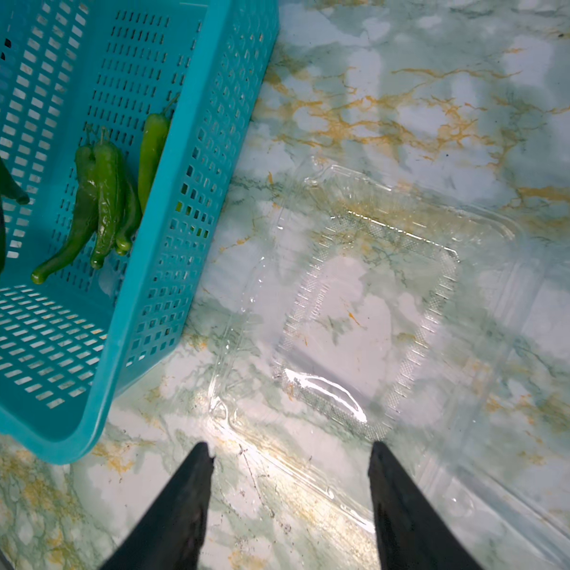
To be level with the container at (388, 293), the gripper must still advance 0.136 meters.
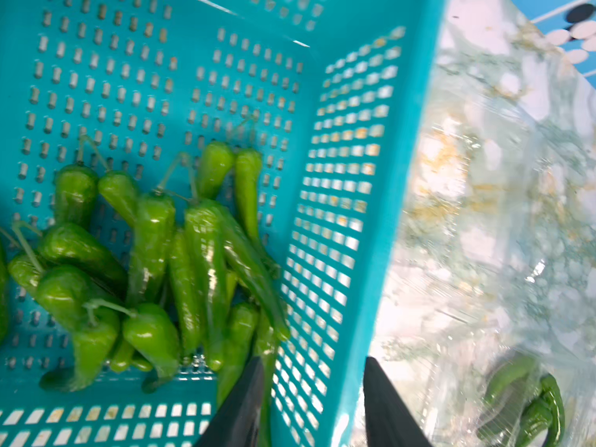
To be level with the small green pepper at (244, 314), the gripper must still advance 0.083 meters.
